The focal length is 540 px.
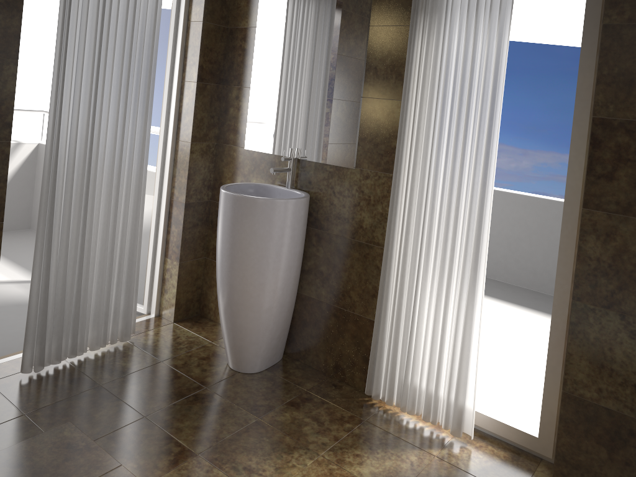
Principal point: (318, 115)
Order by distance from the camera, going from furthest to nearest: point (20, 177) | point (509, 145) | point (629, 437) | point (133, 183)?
point (509, 145) → point (20, 177) → point (133, 183) → point (629, 437)

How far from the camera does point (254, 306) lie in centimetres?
257

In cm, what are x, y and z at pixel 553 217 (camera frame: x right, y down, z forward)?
(199, 86, 453)

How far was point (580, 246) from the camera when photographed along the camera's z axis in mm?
2068

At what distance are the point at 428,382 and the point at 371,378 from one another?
0.97 feet

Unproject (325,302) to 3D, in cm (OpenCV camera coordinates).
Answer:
(4, 97, 277)

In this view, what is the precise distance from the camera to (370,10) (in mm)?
2687

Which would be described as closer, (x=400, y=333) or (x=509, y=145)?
(x=400, y=333)

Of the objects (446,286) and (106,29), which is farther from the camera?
(106,29)

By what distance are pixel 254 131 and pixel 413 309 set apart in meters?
1.32

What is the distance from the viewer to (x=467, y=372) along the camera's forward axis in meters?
2.27

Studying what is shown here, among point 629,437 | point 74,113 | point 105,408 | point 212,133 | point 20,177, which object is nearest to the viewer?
point 629,437

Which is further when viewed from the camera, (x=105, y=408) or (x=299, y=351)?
(x=299, y=351)

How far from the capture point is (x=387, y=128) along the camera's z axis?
2599 millimetres

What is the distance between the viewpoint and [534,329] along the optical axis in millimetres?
3713

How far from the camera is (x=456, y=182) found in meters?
2.37

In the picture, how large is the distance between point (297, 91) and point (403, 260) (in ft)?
3.46

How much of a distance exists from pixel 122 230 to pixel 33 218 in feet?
8.67

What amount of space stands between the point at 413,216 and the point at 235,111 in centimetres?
130

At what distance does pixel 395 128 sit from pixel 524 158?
49.7 feet

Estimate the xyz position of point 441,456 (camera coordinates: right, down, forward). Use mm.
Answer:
(501, 1382, 2170)

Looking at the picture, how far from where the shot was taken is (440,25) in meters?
2.42

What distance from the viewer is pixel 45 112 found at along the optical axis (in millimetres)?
4902
